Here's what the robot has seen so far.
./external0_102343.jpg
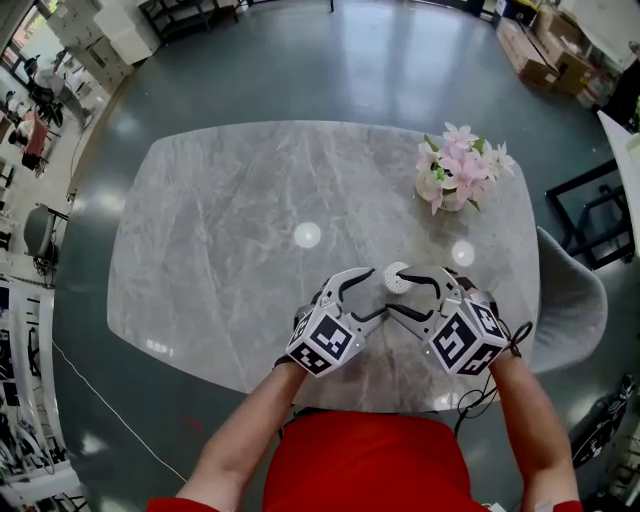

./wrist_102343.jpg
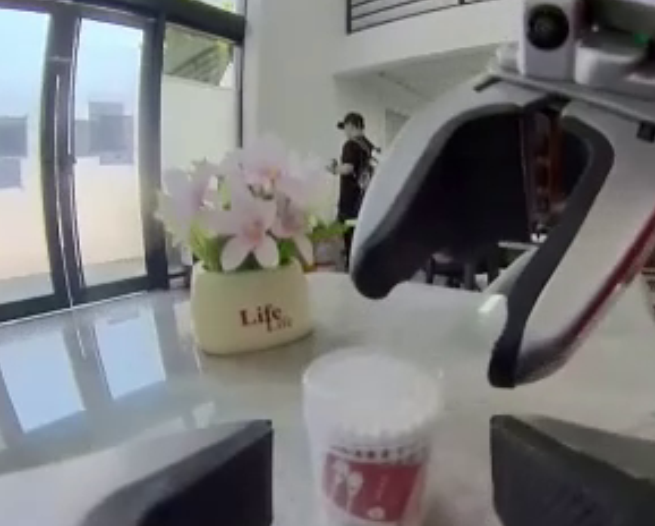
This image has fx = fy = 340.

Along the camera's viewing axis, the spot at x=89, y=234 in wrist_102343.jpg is 8 ft out.
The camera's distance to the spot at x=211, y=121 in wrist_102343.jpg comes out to 9 ft.
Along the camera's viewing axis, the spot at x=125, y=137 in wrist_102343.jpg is 8 ft out.
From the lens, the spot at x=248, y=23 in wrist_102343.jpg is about 9 ft away.
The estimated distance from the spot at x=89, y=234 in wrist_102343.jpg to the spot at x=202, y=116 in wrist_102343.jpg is 4 ft.
